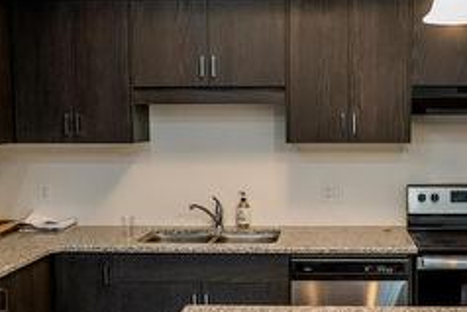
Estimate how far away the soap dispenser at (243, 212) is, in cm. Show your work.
Edge pixels: (243, 191), (243, 229)
Real size ≈ 23.8 cm
Size in the image = 229 - 191 = 38 px
Focal length ≈ 640 px
Depth = focal length × real size / size in the image = 640 × 23.8 / 38 = 400.8 cm
